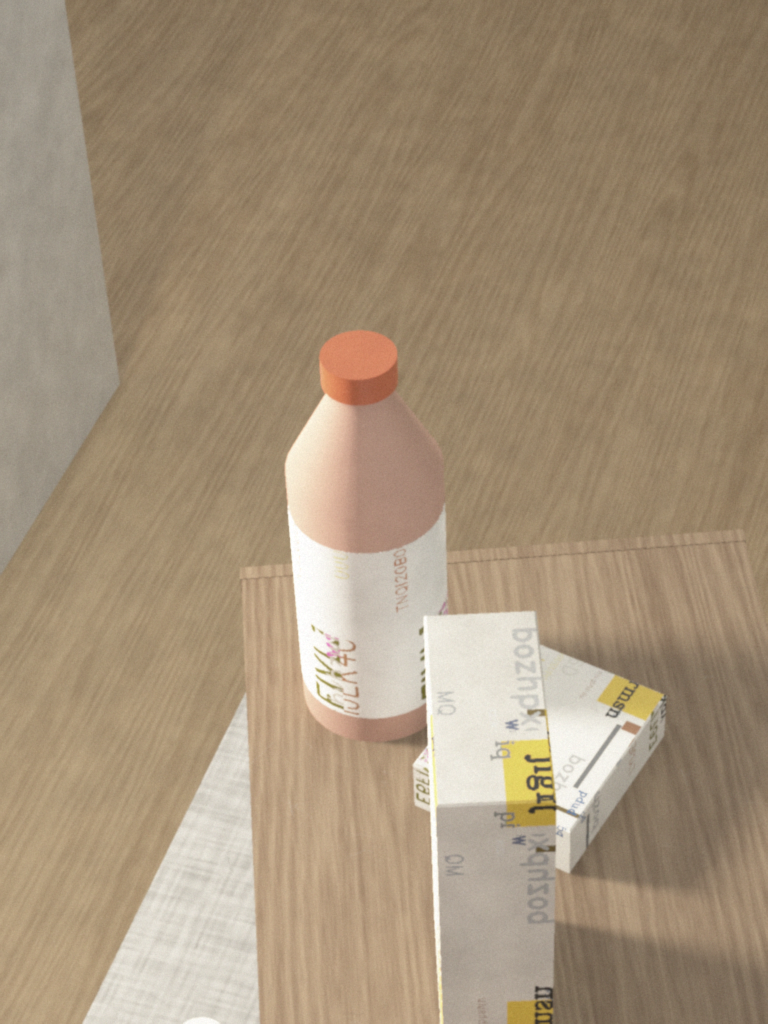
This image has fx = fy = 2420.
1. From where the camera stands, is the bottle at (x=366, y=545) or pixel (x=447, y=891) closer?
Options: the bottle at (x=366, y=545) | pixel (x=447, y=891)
pixel (x=447, y=891)
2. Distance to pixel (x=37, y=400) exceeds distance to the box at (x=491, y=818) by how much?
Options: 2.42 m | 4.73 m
2.42 m
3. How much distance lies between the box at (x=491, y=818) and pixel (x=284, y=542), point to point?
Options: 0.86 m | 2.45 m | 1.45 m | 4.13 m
2.45 m
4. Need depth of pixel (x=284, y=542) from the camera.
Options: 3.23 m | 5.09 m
3.23 m
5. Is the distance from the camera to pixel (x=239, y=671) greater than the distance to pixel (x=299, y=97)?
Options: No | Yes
No
